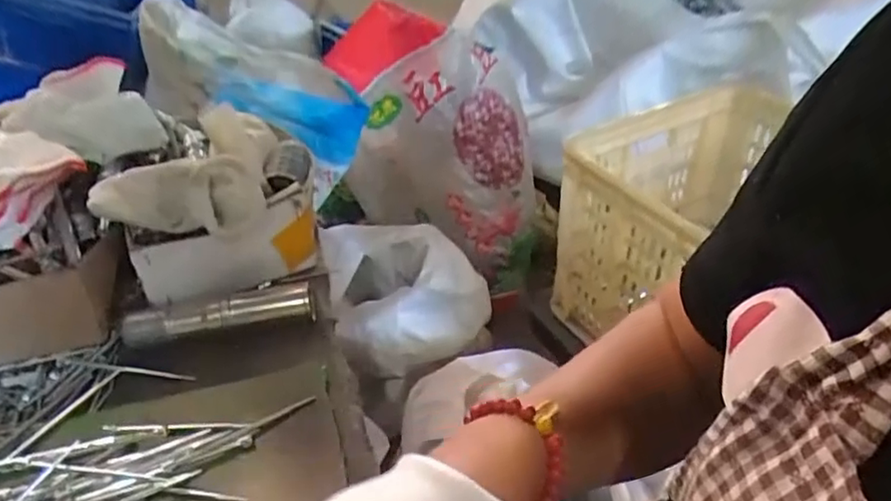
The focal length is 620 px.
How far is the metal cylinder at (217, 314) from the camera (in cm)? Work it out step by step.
Edge pixels: (120, 330), (314, 300)
Actual span ≈ 13.4 cm
Span in the image = √((314 − 120)² + (330 − 300)²) = 196 px
Distance = focal length × actual span / span in the image = 620 × 13.4 / 196 = 42.4 cm
